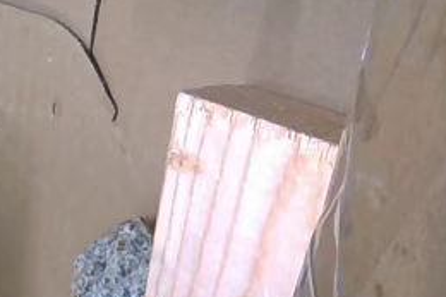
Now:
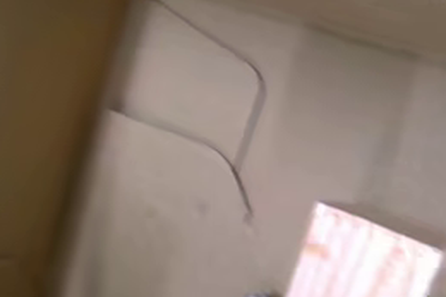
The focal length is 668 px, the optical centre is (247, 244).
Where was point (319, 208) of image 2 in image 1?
[183, 102]
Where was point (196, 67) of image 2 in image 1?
out of view
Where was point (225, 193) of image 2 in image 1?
[82, 82]
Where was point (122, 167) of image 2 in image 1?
out of view
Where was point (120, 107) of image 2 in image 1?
out of view
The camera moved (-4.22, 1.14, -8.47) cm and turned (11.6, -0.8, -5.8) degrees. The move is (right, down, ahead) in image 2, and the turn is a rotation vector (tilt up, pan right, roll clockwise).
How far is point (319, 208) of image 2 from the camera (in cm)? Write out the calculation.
Same point in image 1: (183, 102)
Lens distortion: small
Without the rotation = (183, 102) rotated by (-11.6, 0.8, 5.8) degrees = (201, 234)
Parallax in x = 201 - 319 = -118 px
Pixels from centre = 201 - 247 = -46 px
Depth = (focal length * move right - pixels from centre * move ahead) / parallax = (668 * (-4.22) - (-46) * (-8.47)) / (-118) = (-2818.96 - 389.62) / (-118) = -3208.58 / (-118) = 27.2 cm
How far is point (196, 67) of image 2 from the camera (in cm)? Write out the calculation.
Same point in image 1: out of view, so can't triangulate
Depth by eye ≈ 34.5 cm
